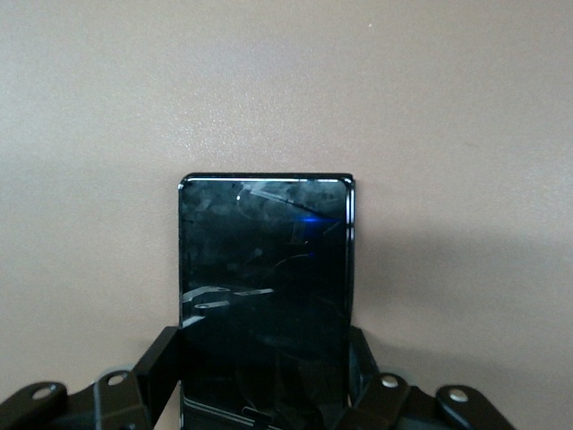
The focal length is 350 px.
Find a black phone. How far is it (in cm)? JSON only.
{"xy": [267, 237], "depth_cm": 14.0}
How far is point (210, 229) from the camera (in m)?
0.14
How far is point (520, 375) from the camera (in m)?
0.15
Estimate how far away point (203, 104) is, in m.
0.15
